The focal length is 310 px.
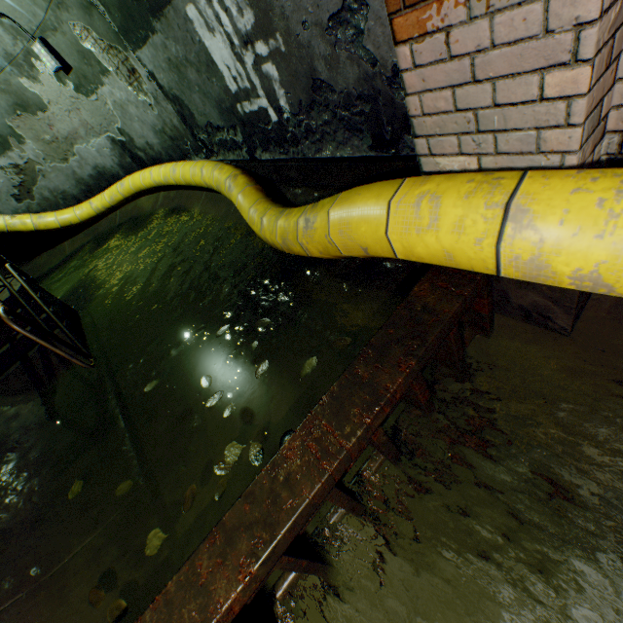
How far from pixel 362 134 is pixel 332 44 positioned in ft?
2.12

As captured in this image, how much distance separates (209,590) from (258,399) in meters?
1.44

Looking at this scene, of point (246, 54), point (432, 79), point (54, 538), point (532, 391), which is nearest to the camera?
point (432, 79)

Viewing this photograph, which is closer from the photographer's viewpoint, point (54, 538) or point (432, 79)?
point (432, 79)

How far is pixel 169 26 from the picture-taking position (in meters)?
3.29

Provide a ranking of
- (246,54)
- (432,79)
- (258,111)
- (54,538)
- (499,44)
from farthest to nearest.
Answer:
(258,111) → (246,54) → (54,538) → (432,79) → (499,44)

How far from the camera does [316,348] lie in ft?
8.41

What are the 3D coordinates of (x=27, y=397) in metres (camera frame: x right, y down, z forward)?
(-3.31, 1.00, 3.63)

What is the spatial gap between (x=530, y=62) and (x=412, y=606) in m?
2.16

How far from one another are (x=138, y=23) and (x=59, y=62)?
9.47 ft

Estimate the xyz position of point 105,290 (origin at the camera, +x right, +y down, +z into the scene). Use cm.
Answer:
(-368, -37, 557)

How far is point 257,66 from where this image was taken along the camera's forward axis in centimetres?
286

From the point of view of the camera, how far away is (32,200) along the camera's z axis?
7328 millimetres

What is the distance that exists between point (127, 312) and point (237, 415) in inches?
122

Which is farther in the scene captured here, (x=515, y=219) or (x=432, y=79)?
(x=432, y=79)

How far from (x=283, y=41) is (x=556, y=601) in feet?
12.1

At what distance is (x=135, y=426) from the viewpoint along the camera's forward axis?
2.92 metres

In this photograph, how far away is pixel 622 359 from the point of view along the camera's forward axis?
1455 mm

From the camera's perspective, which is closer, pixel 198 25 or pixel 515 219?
pixel 515 219

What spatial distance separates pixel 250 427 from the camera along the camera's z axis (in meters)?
2.35

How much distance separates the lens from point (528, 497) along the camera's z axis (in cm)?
144

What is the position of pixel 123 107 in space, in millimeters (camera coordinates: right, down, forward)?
(-3430, -3713, 5672)

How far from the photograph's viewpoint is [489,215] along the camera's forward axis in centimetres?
113
